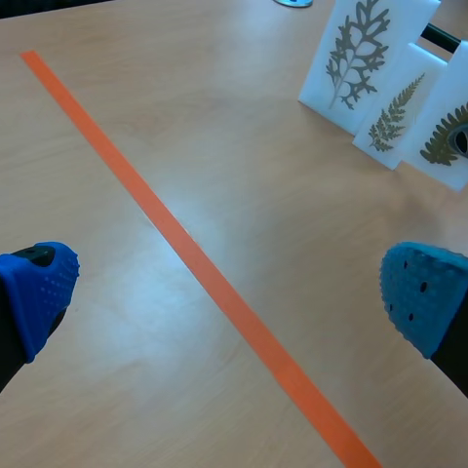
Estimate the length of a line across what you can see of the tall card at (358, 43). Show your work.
Physical size: about 7.8 cm
Edge pixels: (328, 23), (391, 65)
Size in pixels = sqrt((391 - 328)^2 + (65 - 23)^2) = 76 px
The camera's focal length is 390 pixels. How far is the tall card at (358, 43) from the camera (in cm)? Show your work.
Depth = focal length * physical size / size in pixels = 390 * 7.8 / 76 = 40.0 cm
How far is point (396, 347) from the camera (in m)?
0.280
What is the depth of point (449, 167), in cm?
33.9
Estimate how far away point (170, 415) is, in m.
0.239
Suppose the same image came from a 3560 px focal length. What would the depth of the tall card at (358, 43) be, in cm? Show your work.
Depth = focal length * physical size / size in pixels = 3560 * 7.8 / 76 = 365.4 cm
